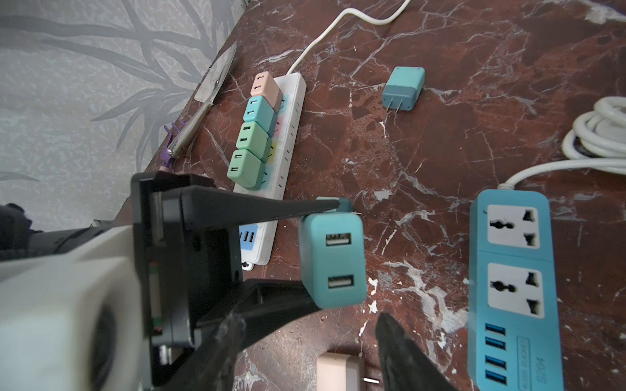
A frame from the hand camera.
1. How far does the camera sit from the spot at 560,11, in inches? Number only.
10.3
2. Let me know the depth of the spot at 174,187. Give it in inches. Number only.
4.7
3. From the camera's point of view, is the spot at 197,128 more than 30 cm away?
Yes.
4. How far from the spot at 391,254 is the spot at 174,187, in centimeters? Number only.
22.6
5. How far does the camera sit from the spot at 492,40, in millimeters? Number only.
284
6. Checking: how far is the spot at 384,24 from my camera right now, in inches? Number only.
14.6
